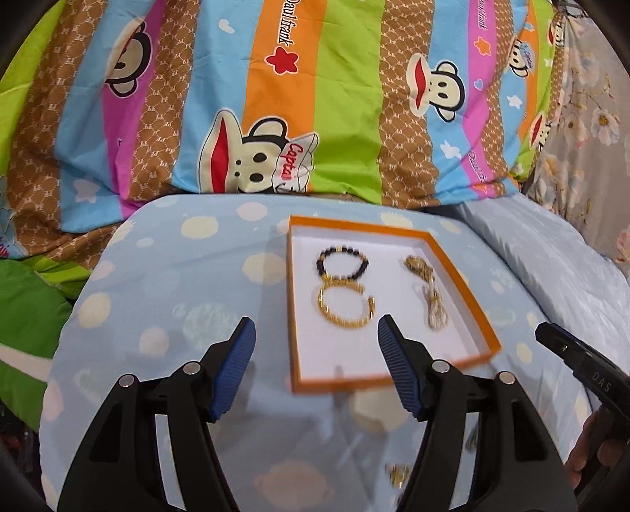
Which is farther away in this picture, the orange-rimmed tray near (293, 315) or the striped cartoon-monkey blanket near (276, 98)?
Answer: striped cartoon-monkey blanket
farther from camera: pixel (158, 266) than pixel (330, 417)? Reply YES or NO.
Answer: YES
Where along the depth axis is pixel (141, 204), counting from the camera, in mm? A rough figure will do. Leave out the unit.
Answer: 371
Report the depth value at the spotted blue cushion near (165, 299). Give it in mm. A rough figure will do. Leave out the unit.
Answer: 203
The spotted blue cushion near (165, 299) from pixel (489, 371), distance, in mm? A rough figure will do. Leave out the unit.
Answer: 347
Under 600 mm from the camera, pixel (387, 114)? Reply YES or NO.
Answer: YES
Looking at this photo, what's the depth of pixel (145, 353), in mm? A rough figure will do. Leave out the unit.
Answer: 157
